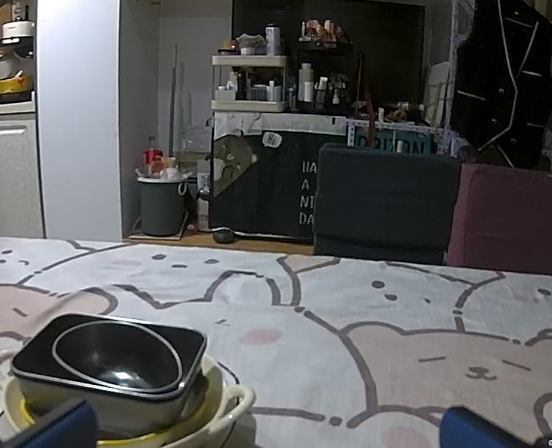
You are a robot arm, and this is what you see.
(1) please estimate depth for the surface at column 81, row 189
In m, please. Digits only.
Solution: 2.45
(2) Let me know the depth of the surface at column 0, row 152. In m, please. Digits only.
Solution: 2.46
(3) Is the separation between the surface at column 503, row 96 and the camera under 5 m?
Solution: yes
(4) What's the z-distance of the surface at column 101, row 106 from the camera in m? Digits only.
Solution: 2.33
